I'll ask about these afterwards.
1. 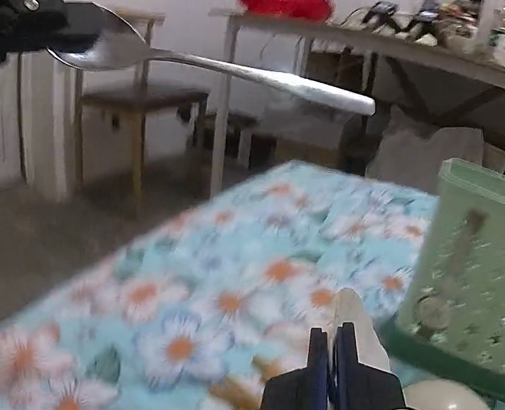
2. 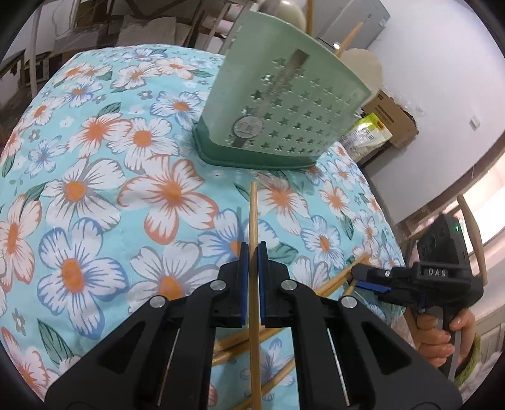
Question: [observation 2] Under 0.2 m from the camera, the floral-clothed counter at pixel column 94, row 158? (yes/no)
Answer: yes

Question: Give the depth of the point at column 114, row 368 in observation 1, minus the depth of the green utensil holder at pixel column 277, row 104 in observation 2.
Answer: 0.10 m

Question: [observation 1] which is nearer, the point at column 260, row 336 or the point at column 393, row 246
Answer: the point at column 260, row 336

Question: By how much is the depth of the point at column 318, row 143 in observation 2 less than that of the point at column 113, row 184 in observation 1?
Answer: 1.48 m

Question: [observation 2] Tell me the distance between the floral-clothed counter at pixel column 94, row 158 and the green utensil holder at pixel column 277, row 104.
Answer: about 0.15 m

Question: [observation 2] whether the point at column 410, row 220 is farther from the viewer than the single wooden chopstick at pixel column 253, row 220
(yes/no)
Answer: yes

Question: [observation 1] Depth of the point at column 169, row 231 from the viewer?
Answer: about 0.43 m

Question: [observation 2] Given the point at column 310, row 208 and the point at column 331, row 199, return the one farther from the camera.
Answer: the point at column 331, row 199

